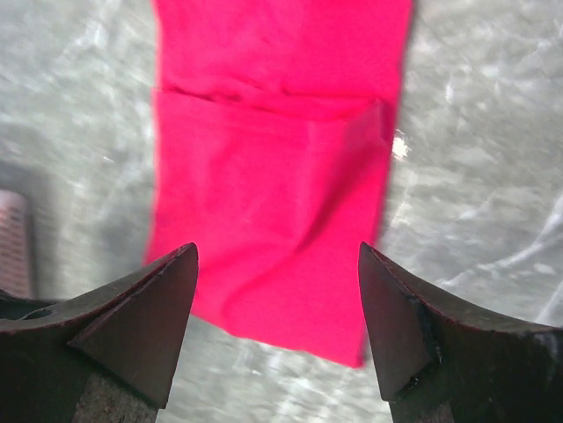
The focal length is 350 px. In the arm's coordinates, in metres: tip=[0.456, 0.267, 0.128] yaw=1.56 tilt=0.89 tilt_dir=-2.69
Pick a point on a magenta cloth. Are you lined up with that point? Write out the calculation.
Magenta cloth: at (276, 92)
Spot straight below the gripper: (354, 222)
Offset right in the image ≈ -0.056 m
Offset up in the image ≈ 0.090 m
Image right, in the arm's axes = (cos(yaw), sin(yaw)) = (cos(1.56), sin(1.56)) = (0.011, 1.000)
Image up, in the arm's axes = (-sin(yaw), cos(yaw)) = (-1.000, 0.011)
Move = offset right * image right + offset up * image up = -0.056 * (0.011, 1.000) + 0.090 * (-1.000, 0.011) = (-0.091, -0.055) m
New position = tip + move = (0.456, 0.267) + (-0.091, -0.055) = (0.365, 0.212) m
Length of the move = sqrt((-0.091)^2 + (-0.055)^2) = 0.106 m
Lined up (within 0.02 m)? 0.106 >= 0.02, so no
